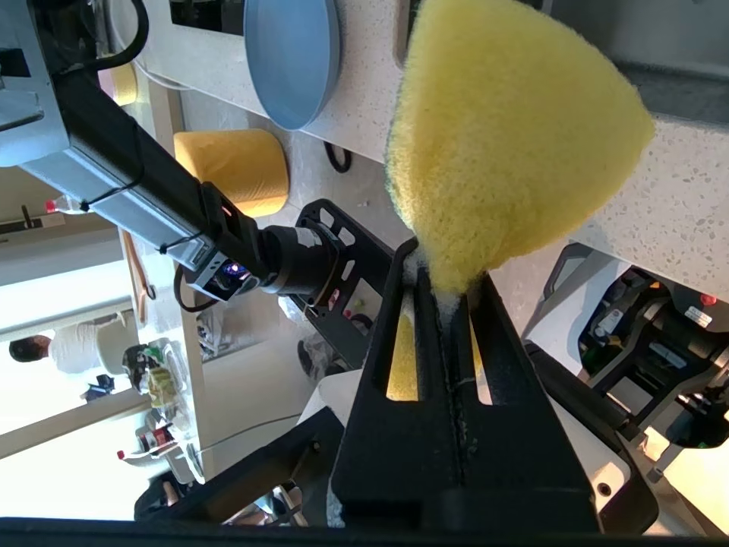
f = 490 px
How much more distant than pixel (708,238) is pixel (61,388)? Tell me briefly. Answer: The camera's distance to pixel (61,388) is greater than its distance to pixel (708,238) by 3.52 metres.
Can you tell how far pixel (302,187) is from the camera? Tell me briefly. Answer: The camera sees pixel (302,187) at a depth of 2.41 metres.
Please determine whether pixel (568,352) is closer to the camera than pixel (25,221). (yes/no) Answer: Yes
Depth reading at pixel (175,379)? Tell me briefly. Answer: Relative to the camera, pixel (175,379) sits at a depth of 1.59 metres.
I'm wondering how far pixel (61,388) is from pixel (708,238). Tell me briefly. Answer: The Euclidean distance from pixel (708,238) to pixel (61,388) measures 4.41 metres.
Distance between pixel (302,187) and pixel (25,221) please
Tell me briefly. Answer: The Euclidean distance from pixel (302,187) to pixel (25,221) measures 1.92 metres.
I'd like the distance from the camera to pixel (225,280). Tell me briefly. Answer: Along the camera's viewing axis, pixel (225,280) is 0.51 metres out.
